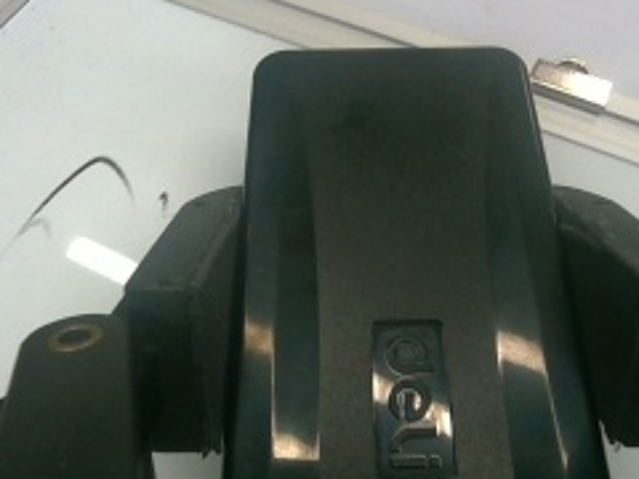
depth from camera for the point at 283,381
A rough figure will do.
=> approx. 7 cm
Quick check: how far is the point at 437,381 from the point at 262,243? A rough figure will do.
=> approx. 3 cm
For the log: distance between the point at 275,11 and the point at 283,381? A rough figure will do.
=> approx. 11 cm
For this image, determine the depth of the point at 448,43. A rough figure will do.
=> approx. 15 cm
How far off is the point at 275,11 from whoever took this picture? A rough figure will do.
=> approx. 15 cm
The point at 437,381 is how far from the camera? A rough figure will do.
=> approx. 7 cm
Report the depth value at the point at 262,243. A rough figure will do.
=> approx. 8 cm
